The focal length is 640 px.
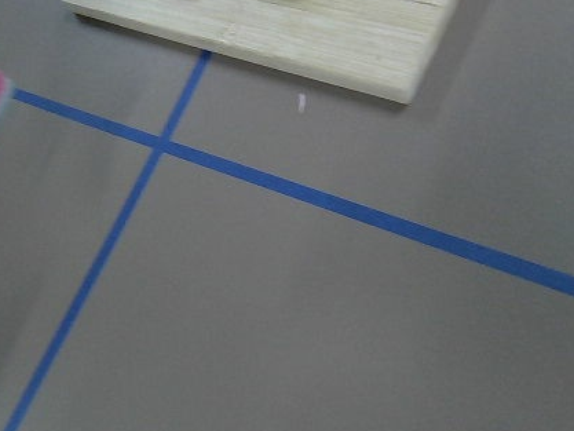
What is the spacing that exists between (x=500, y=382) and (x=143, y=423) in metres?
0.212

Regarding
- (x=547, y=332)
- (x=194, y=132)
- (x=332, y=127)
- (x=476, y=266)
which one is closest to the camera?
(x=547, y=332)

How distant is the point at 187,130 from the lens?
1.525 feet

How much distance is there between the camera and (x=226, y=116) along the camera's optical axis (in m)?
0.456

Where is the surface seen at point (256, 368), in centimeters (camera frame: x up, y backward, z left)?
(-9.1, -38.3, 1.8)

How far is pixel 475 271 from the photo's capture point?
359mm

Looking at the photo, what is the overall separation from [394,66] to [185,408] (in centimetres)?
24.9

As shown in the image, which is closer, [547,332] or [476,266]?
[547,332]

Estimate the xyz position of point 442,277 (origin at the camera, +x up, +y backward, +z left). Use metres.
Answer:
(-0.035, -0.364, -0.087)

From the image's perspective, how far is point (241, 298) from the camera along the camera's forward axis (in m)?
0.403

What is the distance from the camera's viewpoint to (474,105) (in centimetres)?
39.2

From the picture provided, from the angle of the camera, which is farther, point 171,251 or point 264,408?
point 171,251

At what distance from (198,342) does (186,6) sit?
0.848 ft

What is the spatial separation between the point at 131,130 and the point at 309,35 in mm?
155

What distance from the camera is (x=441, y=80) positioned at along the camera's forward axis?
406 mm

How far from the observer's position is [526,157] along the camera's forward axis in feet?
1.216

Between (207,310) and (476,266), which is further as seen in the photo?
(207,310)

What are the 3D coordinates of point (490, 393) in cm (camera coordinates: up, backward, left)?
(-9.1, -33.5, -10.4)

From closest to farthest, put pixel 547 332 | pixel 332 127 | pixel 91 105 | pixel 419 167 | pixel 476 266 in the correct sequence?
pixel 547 332, pixel 476 266, pixel 419 167, pixel 332 127, pixel 91 105

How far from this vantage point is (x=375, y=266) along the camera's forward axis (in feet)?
1.245

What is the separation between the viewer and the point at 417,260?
0.372 meters

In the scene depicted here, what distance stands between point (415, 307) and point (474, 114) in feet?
0.403

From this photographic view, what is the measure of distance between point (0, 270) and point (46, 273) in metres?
0.046
